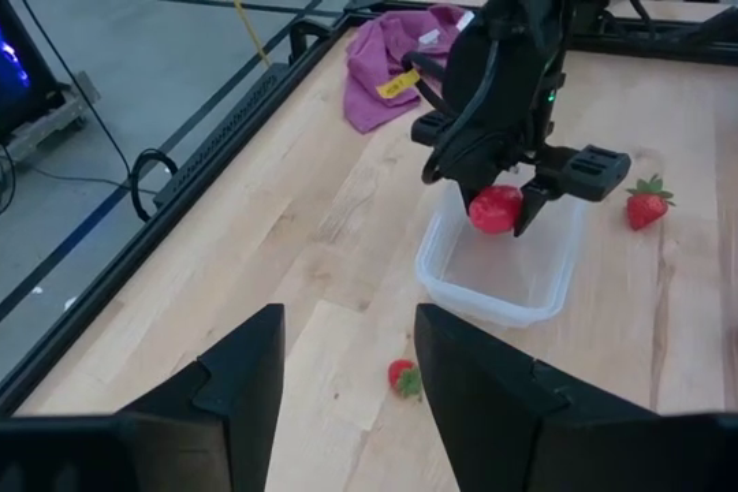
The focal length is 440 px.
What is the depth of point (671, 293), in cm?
39.1
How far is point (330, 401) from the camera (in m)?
0.371
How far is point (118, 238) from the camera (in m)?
1.752
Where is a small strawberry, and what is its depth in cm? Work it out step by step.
Location: (648, 202)
Edges: (635, 189), (658, 219)
Size in pixels = √((658 - 635)² + (219 - 189)²) = 38 px
True size ≈ 3.7 cm
Depth = focal length · true size / size in pixels = 440 · 3.7 / 38 = 42.8 cm
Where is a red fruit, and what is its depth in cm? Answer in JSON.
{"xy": [494, 209], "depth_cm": 39.1}
